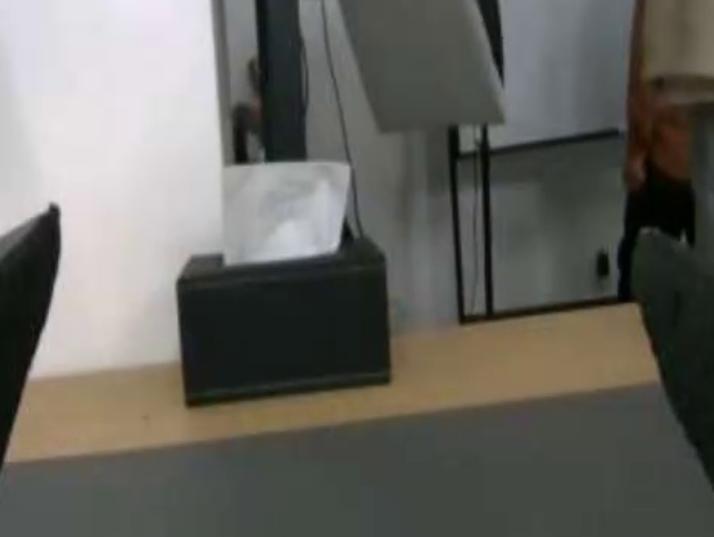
Answer this for the image: point 120,505 closer to the camera than point 191,26? Answer yes or no. Answer: yes
So how far is point 589,75 from point 531,225? Roughly is fine. Answer: roughly 514 mm
What's the camera's distance to point 531,225? Roughly is fine. Answer: roughly 3229 mm
Check which of point 589,462 and point 589,75 is farther from the camera. Answer: point 589,75
Out of point 619,149 and point 425,381, which one is the farther away? Answer: point 619,149
